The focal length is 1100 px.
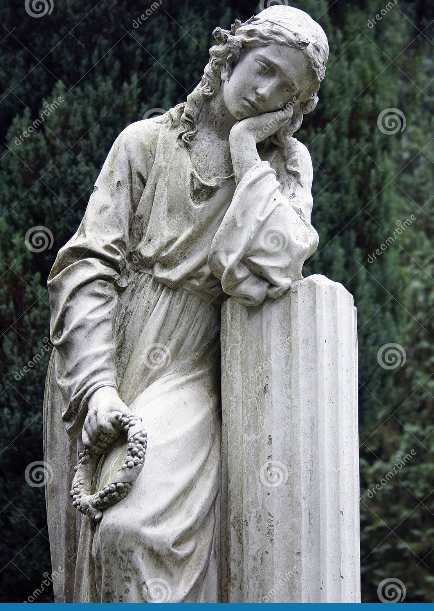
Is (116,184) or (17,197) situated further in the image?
(17,197)

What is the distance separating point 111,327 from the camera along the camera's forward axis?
412cm

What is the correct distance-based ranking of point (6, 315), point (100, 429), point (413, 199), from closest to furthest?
point (100, 429)
point (6, 315)
point (413, 199)

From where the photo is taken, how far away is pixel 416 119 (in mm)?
8200

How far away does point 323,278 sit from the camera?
404 centimetres

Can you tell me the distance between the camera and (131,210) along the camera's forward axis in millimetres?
4289

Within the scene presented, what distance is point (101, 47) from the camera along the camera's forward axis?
706 cm

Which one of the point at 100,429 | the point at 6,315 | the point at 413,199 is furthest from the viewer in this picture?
the point at 413,199

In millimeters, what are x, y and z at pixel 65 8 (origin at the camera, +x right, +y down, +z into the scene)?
(-974, -1907, 7092)

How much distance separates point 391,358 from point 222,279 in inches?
136

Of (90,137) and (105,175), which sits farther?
(90,137)

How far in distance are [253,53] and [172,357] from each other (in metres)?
1.19

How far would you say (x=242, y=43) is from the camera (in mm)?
4166

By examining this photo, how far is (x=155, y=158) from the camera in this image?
14.1 feet

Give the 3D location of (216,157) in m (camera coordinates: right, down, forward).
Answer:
(0.00, -0.58, 4.35)

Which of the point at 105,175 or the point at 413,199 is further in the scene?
the point at 413,199

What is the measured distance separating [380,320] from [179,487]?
11.7 ft

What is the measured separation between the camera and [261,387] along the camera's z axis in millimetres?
4000

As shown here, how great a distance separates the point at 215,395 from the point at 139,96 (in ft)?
10.8

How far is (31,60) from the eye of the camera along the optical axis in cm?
710

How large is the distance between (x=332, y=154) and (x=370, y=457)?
2.15 meters

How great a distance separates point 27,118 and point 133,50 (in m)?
0.81

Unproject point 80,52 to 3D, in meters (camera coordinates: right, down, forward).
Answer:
(-0.88, -1.62, 7.08)
